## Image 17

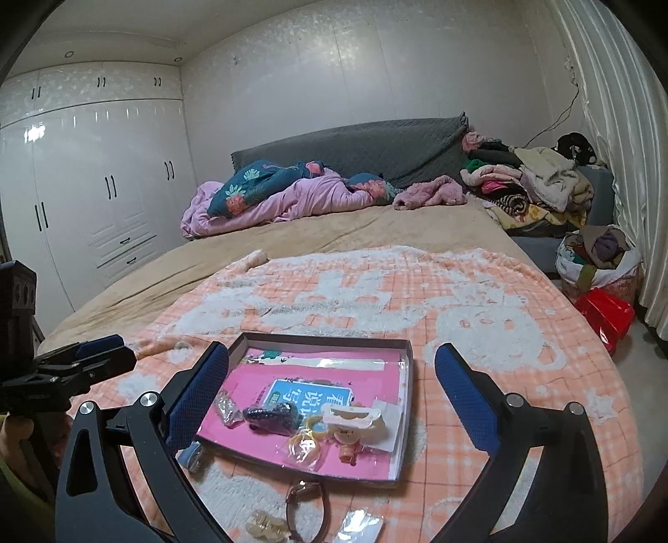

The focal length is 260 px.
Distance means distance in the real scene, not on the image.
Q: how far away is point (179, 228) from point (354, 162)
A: 1.99 m
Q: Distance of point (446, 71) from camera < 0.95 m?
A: no
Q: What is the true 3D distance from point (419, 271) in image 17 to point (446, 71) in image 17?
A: 2.03 m
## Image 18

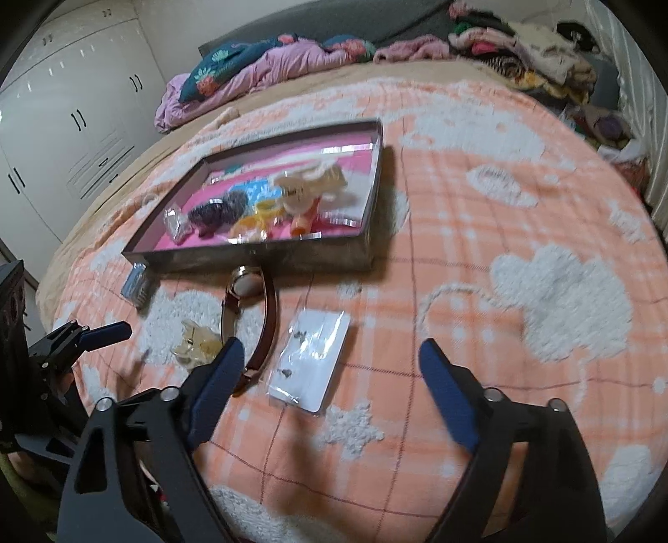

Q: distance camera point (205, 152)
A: 0.50 m
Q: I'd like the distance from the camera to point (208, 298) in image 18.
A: 0.22 m
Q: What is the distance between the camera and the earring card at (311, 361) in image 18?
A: 0.15 m
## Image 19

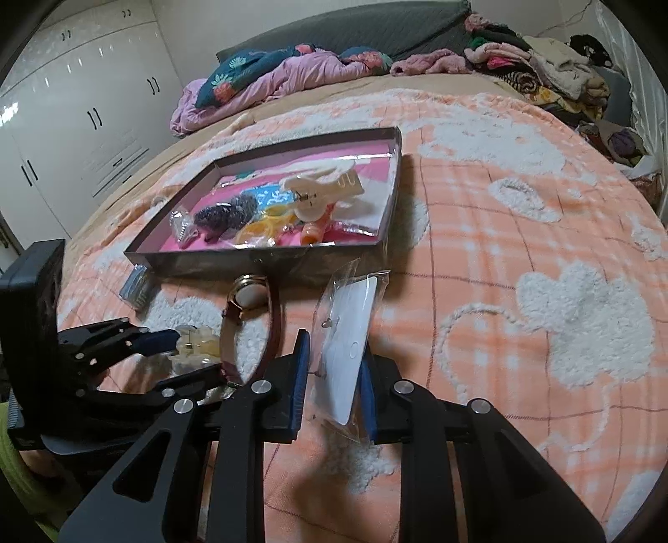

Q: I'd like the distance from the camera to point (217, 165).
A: 0.38 m
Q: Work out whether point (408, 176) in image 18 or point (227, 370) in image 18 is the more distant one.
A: point (408, 176) in image 18
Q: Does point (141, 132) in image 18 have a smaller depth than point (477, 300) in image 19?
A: no
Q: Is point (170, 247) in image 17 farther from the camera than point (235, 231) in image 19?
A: yes
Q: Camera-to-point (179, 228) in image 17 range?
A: 2.46 m
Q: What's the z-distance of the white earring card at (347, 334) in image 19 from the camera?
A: 0.11 m
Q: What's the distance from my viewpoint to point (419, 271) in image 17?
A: 0.66 m
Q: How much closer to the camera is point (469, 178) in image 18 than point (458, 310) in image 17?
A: 0.25 m
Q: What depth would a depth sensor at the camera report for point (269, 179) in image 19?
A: 0.32 m
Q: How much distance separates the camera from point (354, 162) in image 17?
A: 1.94 m
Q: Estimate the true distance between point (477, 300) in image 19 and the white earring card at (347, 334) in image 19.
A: 0.09 m
